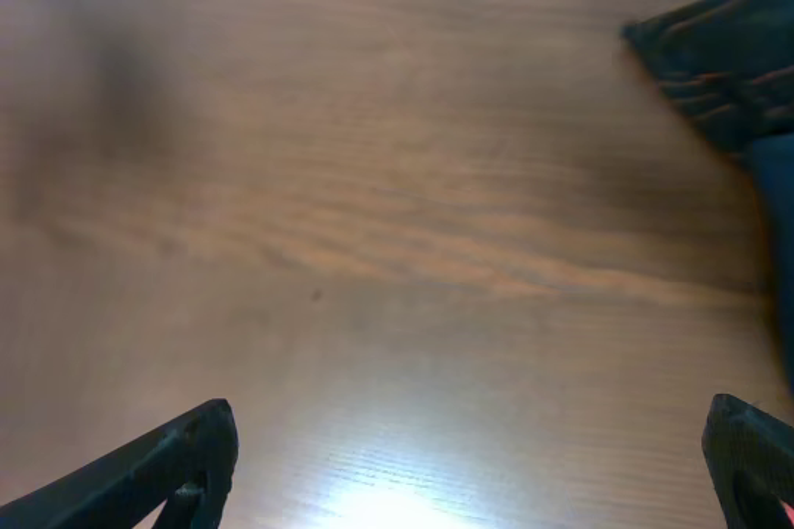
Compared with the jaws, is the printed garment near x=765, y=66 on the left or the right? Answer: right
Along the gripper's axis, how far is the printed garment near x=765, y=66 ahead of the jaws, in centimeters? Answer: ~26.8 cm
